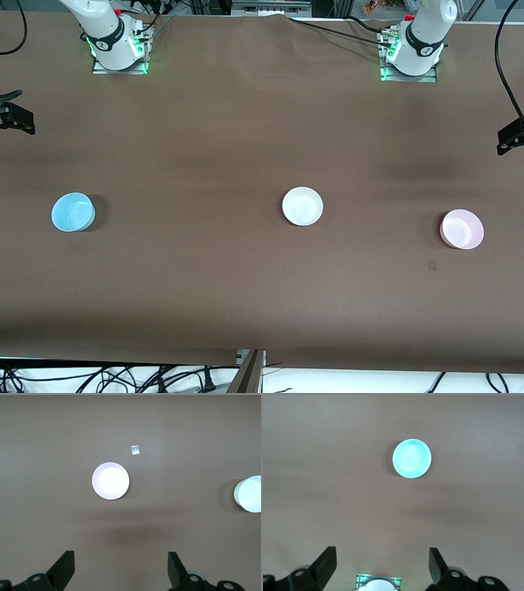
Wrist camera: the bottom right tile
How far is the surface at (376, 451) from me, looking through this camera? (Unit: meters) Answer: Roughly 0.519 m from the viewpoint.
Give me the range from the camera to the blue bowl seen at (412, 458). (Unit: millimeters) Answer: Maybe 526 mm.
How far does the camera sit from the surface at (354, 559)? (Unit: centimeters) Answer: The surface at (354, 559) sits about 63.8 cm away.
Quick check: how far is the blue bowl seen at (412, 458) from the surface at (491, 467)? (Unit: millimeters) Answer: About 277 mm, straight-line.
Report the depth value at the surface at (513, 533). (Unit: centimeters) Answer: It's roughly 60.7 cm from the lens.
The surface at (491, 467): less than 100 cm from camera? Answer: Yes
